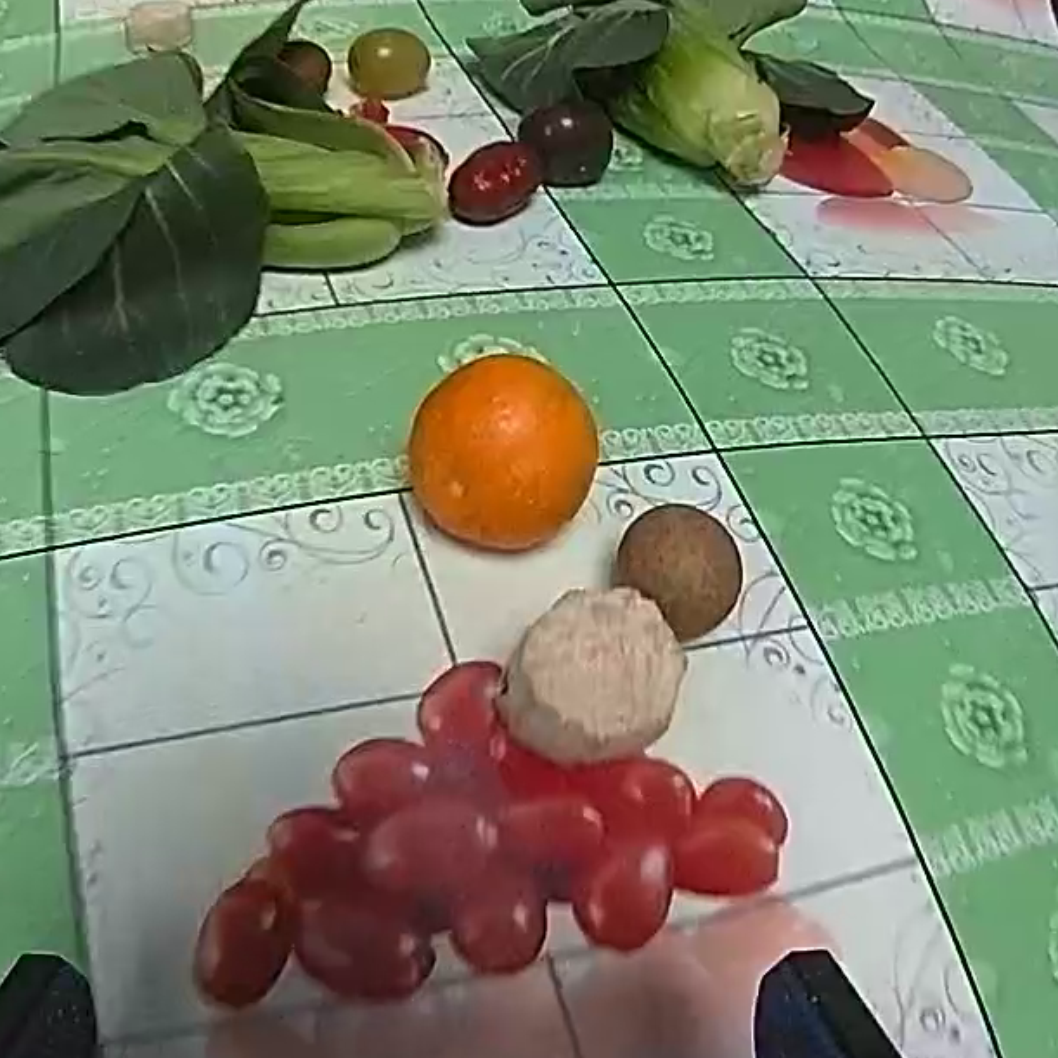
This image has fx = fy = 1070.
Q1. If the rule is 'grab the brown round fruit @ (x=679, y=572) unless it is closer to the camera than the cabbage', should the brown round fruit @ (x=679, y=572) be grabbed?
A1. no

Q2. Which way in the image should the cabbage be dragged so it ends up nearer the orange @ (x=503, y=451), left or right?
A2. left

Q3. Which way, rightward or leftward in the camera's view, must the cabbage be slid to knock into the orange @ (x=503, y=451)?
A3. leftward

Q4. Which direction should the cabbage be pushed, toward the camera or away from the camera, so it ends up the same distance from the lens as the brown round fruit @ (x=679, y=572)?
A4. toward the camera

